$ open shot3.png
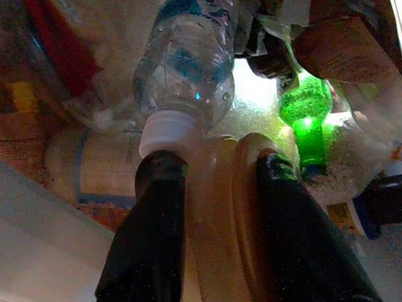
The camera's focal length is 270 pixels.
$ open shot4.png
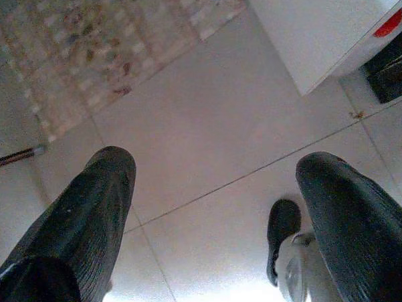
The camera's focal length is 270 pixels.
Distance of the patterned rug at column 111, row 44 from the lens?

75.2 cm

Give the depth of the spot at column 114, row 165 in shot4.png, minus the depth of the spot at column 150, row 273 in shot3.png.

2.7 cm

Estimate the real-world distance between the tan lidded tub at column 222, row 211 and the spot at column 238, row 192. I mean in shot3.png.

0.7 cm

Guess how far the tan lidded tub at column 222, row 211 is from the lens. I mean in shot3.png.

7.3 cm

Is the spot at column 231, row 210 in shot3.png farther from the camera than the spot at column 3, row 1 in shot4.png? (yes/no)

no

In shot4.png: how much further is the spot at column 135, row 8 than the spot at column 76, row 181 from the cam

66.7 cm

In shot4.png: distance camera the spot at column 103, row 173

7.9 cm

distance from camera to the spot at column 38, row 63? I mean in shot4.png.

80.9 cm

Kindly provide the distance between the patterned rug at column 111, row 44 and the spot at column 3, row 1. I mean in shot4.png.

41.9 cm

